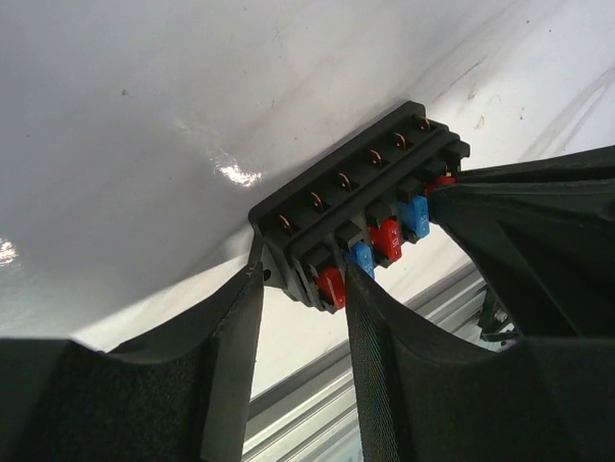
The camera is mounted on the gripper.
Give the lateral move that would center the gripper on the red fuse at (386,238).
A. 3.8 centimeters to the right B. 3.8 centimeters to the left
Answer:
A.
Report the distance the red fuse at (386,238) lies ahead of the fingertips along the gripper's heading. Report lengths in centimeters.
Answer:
1.0 centimeters
